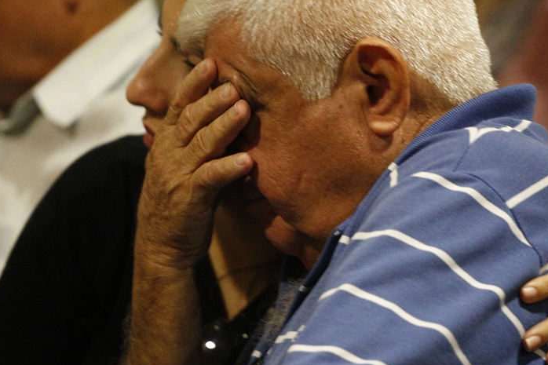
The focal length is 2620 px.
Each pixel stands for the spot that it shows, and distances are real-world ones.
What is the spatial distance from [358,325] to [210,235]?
838mm

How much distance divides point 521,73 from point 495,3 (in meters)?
0.57

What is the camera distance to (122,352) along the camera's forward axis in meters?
3.71

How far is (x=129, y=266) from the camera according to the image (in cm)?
386

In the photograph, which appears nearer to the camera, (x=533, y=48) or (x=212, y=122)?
(x=212, y=122)

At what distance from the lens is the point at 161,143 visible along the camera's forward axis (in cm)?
326

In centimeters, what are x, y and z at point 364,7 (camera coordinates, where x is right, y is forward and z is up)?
(10, 292, 20)

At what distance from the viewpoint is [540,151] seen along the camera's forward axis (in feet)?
9.34

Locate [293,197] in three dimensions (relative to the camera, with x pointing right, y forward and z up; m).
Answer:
(0.02, 3.02, -0.02)

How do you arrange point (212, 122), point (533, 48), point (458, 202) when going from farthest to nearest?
point (533, 48), point (212, 122), point (458, 202)

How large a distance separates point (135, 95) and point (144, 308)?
43 centimetres

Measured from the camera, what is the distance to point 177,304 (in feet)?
10.7

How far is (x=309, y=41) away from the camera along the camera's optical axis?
115 inches

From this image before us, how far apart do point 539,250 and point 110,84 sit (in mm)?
2011

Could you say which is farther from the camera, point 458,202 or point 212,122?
point 212,122

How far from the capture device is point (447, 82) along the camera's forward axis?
9.75 ft

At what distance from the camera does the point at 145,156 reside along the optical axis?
3959mm

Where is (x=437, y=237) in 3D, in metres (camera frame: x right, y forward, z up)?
(0.16, 2.55, -0.05)

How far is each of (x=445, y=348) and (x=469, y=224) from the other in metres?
0.20

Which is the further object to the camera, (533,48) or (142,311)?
(533,48)

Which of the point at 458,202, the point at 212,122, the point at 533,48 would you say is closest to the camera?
the point at 458,202

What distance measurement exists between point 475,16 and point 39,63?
6.44 ft

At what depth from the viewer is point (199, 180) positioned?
311 centimetres
